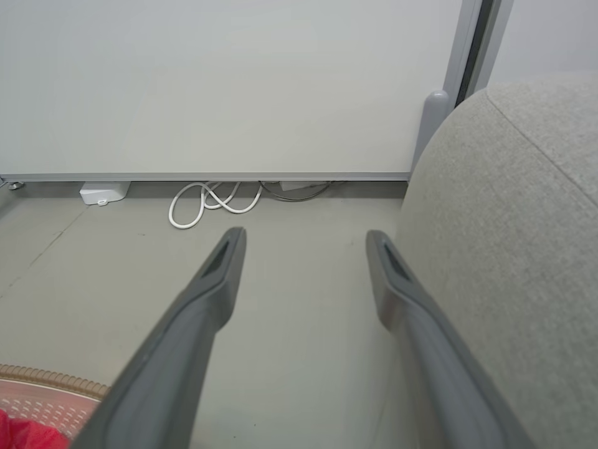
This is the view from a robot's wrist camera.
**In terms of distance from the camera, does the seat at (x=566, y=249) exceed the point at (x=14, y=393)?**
no

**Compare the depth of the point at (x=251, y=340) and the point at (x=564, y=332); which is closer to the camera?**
the point at (x=564, y=332)

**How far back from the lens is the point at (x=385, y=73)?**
49.7 centimeters

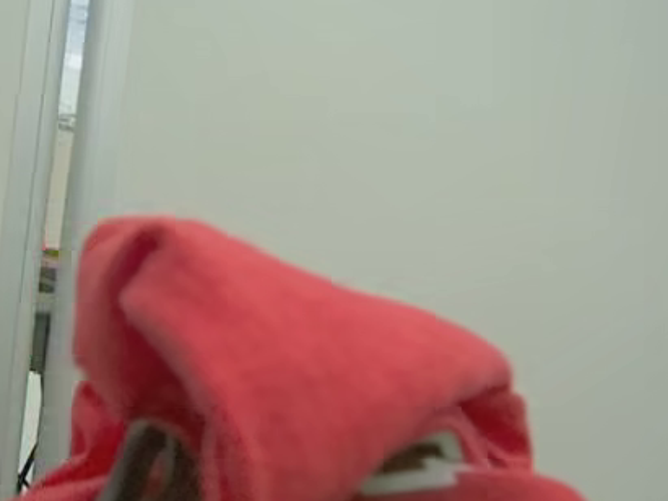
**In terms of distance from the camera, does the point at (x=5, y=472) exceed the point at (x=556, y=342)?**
no

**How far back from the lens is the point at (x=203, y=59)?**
65.0 centimeters

